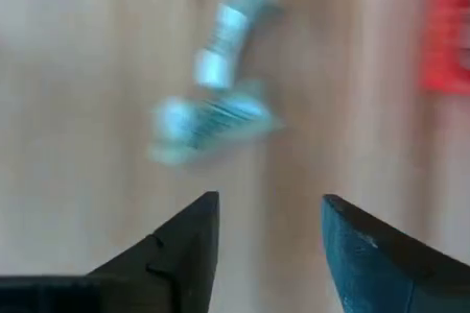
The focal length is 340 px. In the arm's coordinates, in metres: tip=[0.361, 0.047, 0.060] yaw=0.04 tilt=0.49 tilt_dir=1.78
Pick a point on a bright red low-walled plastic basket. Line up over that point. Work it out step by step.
Bright red low-walled plastic basket: pixel (447, 77)
Spot straight below the gripper: (276, 207)
Error right in the image ≈ 0.080 m
Error up in the image ≈ 0.060 m
Image right, in the arm's axes = (cos(yaw), sin(yaw)) = (cos(0.04), sin(0.04)) = (0.999, 0.040)
Image up, in the arm's axes = (-sin(yaw), cos(yaw)) = (-0.040, 0.999)
Move = error right × image right + error up × image up = 0.080 × (0.999, 0.040) + 0.060 × (-0.040, 0.999) = (0.078, 0.063) m
New position = tip + move = (0.361, 0.047) + (0.078, 0.063) = (0.439, 0.110) m
Distance to move = √(0.078² + 0.063²) = 0.100 m
Lined up already (within 0.02 m)? 0.100 ≥ 0.02, so no
